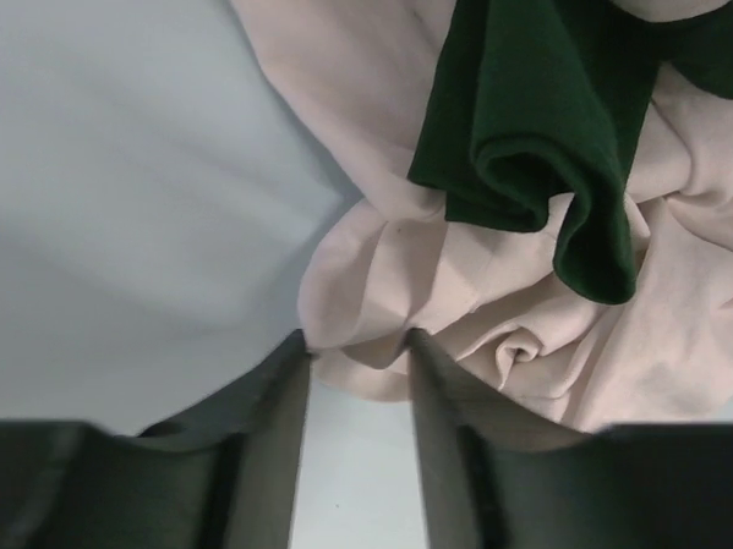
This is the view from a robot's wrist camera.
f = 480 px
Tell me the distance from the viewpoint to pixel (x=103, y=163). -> Around 13.4 centimeters.
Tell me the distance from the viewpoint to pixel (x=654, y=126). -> Around 15.8 centimeters.
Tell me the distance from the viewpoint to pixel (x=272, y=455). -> Around 8.6 centimeters.
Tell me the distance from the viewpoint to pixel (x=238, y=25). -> Around 14.0 centimeters.
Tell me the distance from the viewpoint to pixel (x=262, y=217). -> Around 15.1 centimeters.
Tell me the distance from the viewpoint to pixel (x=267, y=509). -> Around 8.1 centimeters.
